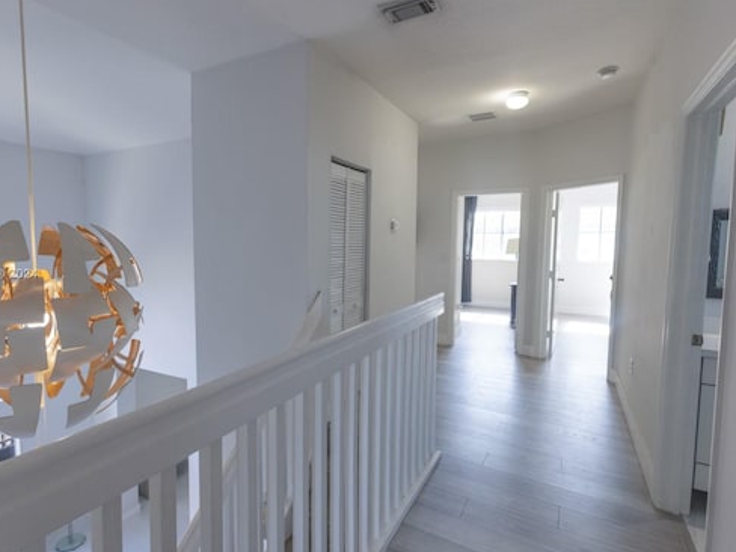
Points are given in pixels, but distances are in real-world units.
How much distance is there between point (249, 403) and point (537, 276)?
4640 mm

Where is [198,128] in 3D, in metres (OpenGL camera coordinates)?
(-1.28, 1.11, -2.99)

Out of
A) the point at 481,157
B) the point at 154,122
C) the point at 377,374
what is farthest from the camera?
the point at 481,157

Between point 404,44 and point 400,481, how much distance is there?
262 centimetres

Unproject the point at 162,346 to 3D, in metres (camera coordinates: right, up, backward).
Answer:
(-2.56, -0.87, -4.89)

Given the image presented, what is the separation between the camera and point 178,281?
15.7 ft

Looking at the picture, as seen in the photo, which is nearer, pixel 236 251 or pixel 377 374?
pixel 377 374

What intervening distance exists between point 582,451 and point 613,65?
9.04 ft

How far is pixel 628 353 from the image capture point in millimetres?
3647

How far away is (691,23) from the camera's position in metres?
2.19

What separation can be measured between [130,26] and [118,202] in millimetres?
3437

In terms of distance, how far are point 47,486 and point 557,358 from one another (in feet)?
17.7

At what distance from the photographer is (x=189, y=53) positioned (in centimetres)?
266

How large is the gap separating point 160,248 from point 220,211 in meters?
2.36

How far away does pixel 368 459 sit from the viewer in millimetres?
1769

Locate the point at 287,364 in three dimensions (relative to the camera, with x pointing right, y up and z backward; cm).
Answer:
(-23, -25, -116)

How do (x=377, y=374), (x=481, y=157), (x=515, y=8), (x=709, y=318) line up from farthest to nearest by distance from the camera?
(x=481, y=157) > (x=709, y=318) > (x=515, y=8) > (x=377, y=374)

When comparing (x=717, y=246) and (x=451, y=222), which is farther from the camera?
(x=451, y=222)

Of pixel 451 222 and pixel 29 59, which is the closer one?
pixel 29 59

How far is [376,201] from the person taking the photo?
3637mm

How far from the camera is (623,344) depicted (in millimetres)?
3946

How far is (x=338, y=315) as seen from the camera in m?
3.15

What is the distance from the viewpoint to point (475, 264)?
945cm
